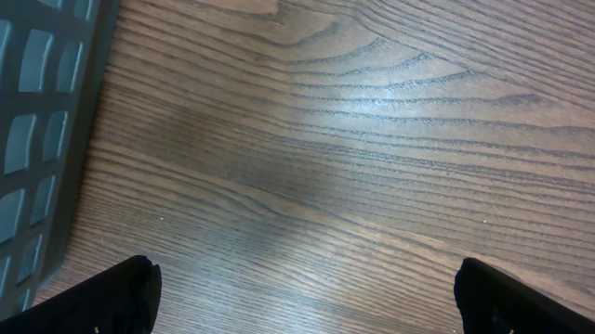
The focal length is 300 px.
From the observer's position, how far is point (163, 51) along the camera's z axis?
0.639ft

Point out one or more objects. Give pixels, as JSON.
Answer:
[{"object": "mesh basket", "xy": [37, 139]}]

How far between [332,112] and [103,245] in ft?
0.63

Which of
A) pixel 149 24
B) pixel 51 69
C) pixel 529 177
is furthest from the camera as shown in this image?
pixel 529 177

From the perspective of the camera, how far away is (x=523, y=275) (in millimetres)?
231

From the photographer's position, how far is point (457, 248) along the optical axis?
0.741 ft

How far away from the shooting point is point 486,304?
0.08m

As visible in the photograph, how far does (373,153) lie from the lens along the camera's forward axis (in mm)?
210

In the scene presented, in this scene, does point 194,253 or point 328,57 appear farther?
point 194,253

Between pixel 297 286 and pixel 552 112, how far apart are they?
0.22 meters

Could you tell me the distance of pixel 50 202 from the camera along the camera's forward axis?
16.8cm

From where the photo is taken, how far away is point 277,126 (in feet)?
0.67

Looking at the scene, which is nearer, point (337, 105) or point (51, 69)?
point (51, 69)

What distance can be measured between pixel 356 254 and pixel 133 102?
190mm

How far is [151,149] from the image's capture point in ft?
0.68

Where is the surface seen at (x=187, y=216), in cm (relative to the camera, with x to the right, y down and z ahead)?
(-8.1, 3.5, 21.8)

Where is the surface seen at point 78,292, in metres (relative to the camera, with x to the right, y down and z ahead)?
(-0.050, 0.028, 0.067)
